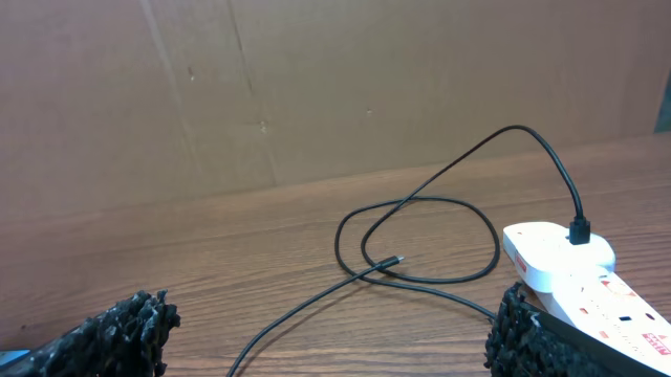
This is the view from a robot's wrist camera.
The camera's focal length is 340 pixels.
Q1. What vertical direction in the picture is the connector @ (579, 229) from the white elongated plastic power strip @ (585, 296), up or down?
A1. Up.

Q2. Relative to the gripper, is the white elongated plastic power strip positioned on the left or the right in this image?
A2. Right.

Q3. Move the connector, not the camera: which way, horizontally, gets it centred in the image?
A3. Left.

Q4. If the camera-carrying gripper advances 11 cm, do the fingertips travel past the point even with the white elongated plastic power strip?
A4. No.

